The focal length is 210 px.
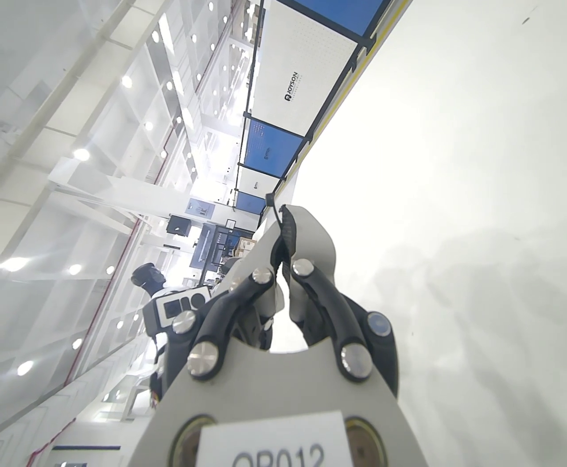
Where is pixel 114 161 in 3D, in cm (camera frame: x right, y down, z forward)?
(-417.7, -150.5, 476.8)

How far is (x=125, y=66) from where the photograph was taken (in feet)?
12.91

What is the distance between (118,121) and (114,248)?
3.28m

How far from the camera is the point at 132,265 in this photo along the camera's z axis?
5.83 metres

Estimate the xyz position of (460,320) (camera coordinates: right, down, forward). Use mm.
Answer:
(112, 63, 129)

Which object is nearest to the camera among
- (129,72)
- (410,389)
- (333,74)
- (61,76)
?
(410,389)

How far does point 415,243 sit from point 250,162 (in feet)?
12.12

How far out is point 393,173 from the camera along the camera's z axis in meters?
0.23

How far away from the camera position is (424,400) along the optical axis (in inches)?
5.28

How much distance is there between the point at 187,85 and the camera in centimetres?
596.3

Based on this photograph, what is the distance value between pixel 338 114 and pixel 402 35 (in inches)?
7.14

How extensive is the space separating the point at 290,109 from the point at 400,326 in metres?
2.80

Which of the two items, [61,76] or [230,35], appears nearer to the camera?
[61,76]

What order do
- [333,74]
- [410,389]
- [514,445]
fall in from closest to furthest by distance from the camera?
[514,445], [410,389], [333,74]

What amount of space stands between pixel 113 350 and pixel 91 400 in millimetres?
1220

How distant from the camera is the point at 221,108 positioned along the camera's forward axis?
6780mm

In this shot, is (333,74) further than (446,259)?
Yes

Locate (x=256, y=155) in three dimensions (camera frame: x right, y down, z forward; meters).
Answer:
(-0.506, -1.178, 3.431)

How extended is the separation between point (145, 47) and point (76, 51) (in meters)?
1.47

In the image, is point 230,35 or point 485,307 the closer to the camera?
point 485,307

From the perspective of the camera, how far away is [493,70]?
15.0 centimetres

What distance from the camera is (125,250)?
5651 mm

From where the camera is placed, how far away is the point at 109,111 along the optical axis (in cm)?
428.8
